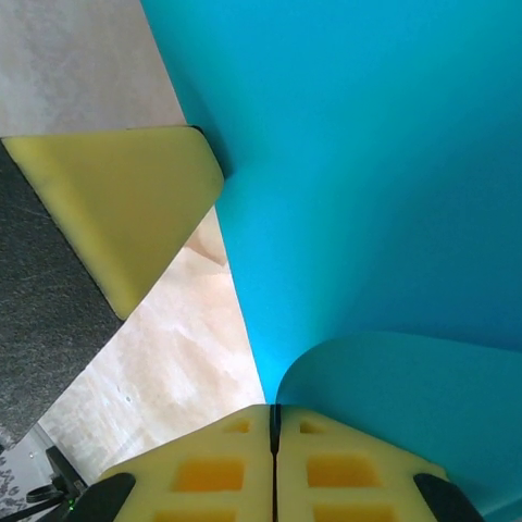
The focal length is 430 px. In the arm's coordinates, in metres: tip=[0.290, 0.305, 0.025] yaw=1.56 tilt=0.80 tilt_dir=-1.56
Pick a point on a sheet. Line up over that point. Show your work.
Sheet: pixel (415, 163)
Going straight down, the gripper lands at: (322, 392)
Gap right in the image: about 0.015 m
Gap up in the image: about 0.058 m
Image right, in the arm's axes = (cos(yaw), sin(yaw)) = (cos(1.56), sin(1.56)) = (0.011, 1.000)
Image up, in the arm's axes = (-sin(yaw), cos(yaw)) = (-1.000, 0.011)
Move = gap right * image right + gap up * image up = 0.015 * (0.011, 1.000) + 0.058 * (-1.000, 0.011) = (-0.058, 0.016) m
New position = tip + move = (0.290, 0.305) + (-0.058, 0.016) = (0.232, 0.321) m
Length of the move = sqrt((-0.058)^2 + 0.016^2) = 0.060 m
Lined up to begin with (within 0.02 m)? 0.060 >= 0.02, so no
